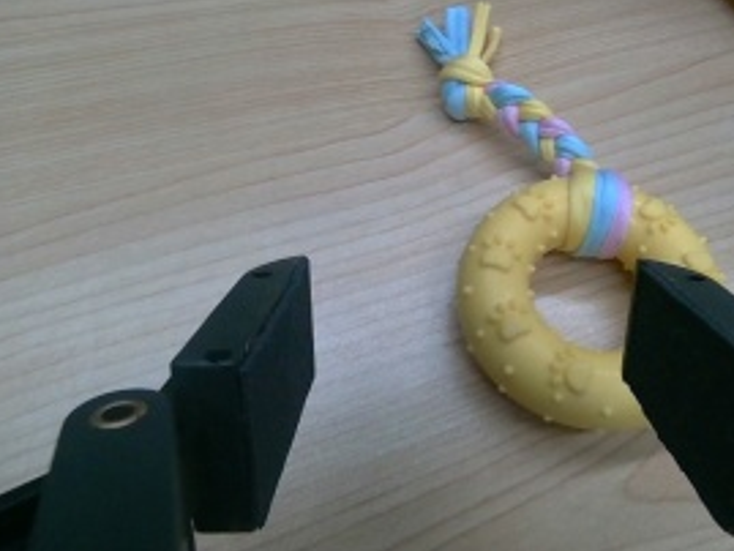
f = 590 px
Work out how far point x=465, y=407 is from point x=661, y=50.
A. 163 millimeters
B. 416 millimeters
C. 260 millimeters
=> A
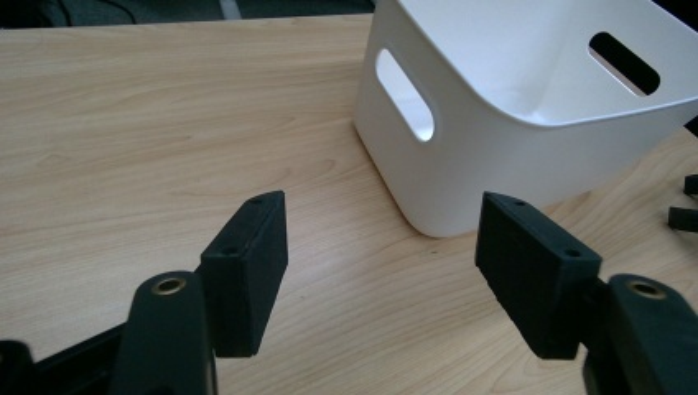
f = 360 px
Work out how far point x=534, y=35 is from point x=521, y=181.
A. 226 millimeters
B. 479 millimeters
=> A
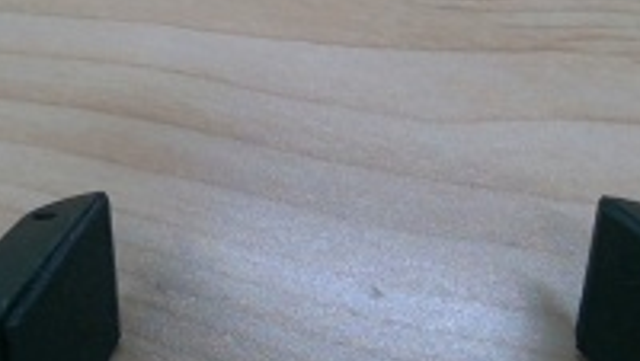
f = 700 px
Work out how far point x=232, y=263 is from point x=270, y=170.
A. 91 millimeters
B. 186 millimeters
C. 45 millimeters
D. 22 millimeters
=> D
